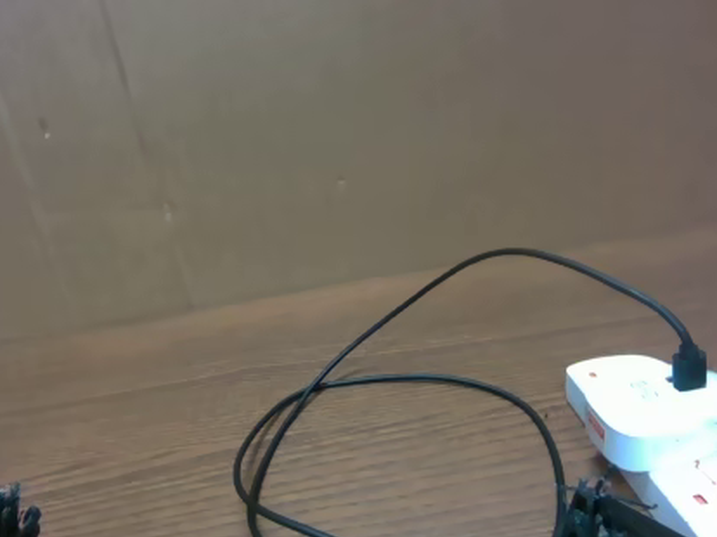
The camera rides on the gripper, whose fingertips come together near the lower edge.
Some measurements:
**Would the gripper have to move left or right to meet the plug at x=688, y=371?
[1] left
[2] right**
2

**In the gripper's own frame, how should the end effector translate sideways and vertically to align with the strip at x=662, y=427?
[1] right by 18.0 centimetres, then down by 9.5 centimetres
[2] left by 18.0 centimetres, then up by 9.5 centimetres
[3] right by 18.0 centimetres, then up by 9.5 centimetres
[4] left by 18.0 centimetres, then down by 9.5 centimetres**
1

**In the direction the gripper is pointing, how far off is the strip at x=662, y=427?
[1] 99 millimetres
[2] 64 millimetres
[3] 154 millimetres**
3

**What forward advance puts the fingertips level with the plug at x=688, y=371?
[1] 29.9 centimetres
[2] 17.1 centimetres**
2

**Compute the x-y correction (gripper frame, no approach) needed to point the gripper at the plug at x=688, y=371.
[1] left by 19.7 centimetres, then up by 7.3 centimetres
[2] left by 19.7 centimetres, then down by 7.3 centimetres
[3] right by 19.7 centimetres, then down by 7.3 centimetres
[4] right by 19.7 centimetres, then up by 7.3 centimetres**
3

